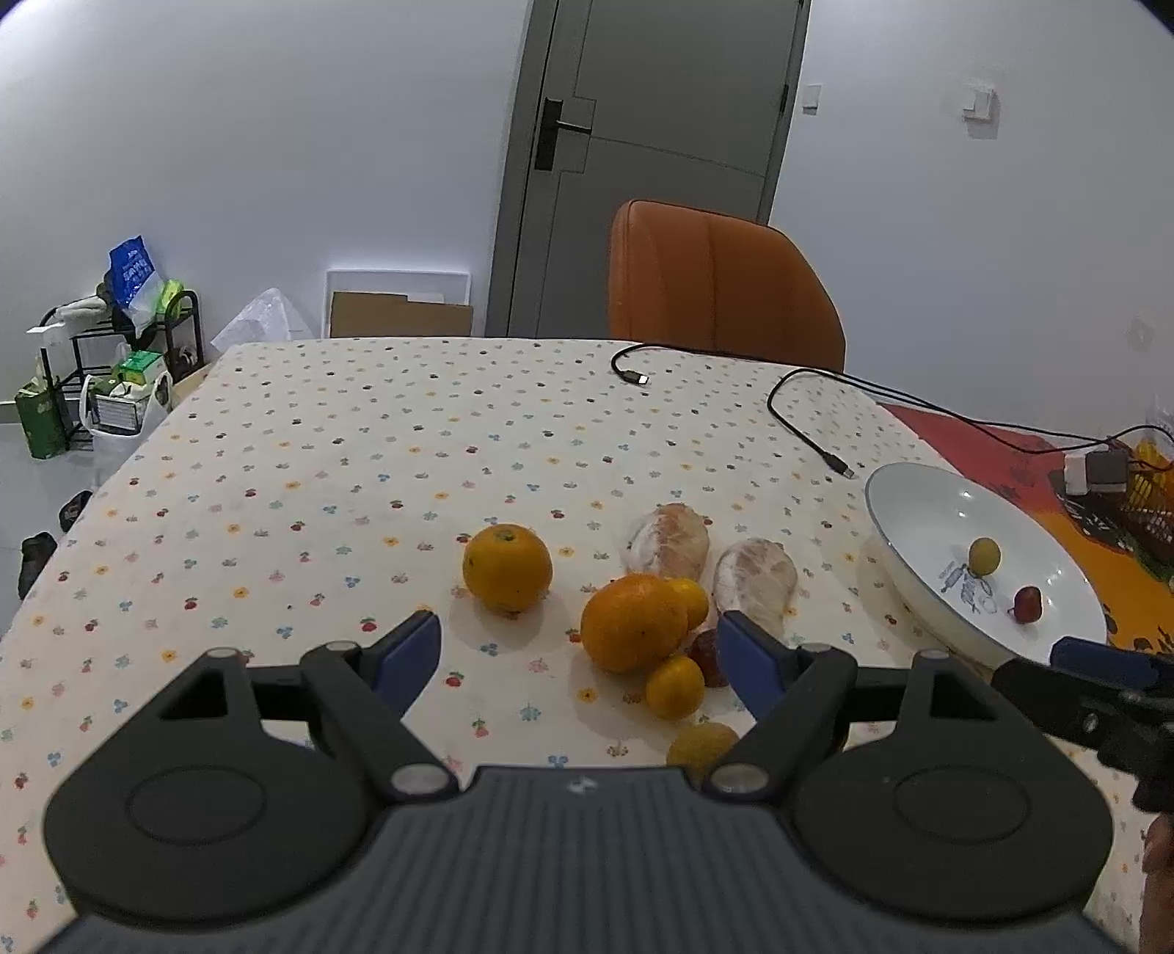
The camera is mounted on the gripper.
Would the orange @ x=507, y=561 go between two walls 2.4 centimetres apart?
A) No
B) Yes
A
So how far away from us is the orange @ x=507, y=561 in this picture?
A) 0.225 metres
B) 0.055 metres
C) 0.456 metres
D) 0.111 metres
A
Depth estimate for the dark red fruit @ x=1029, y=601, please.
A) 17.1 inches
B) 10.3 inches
B
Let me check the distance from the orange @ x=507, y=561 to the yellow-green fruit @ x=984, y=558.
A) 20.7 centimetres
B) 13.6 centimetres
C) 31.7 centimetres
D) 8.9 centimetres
C
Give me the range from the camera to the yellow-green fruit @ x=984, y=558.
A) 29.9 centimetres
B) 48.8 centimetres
A
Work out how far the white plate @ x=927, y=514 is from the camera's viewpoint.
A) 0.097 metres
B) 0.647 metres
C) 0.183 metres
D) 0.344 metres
D
